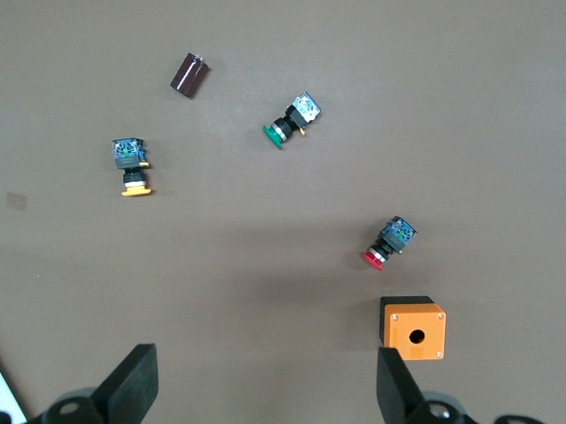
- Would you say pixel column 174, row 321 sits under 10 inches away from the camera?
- Nope
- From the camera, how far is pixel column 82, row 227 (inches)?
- Roughly 22.3 inches
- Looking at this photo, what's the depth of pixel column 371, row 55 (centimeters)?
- Roughly 51.5 centimeters
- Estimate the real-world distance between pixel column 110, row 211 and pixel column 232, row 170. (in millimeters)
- Roughly 193 millimeters
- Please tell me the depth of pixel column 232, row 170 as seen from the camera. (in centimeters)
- Roughly 54.6 centimeters
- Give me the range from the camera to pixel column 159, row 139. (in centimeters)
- Roughly 54.3 centimeters
